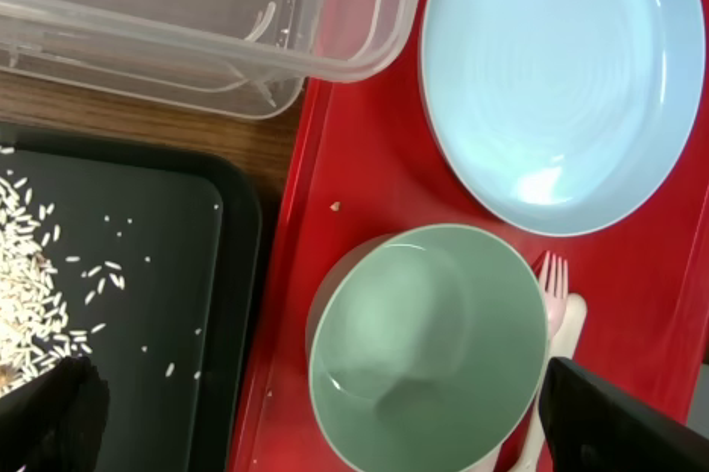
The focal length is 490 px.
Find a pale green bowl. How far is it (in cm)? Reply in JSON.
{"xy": [425, 328], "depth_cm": 26.6}
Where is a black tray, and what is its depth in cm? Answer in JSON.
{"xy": [182, 193], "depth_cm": 21.9}
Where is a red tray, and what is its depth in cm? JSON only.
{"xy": [649, 266], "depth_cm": 31.3}
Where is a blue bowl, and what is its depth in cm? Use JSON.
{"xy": [564, 31], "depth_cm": 27.0}
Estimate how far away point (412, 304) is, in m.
0.261
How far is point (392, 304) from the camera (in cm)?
25.7
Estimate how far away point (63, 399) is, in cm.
8.1
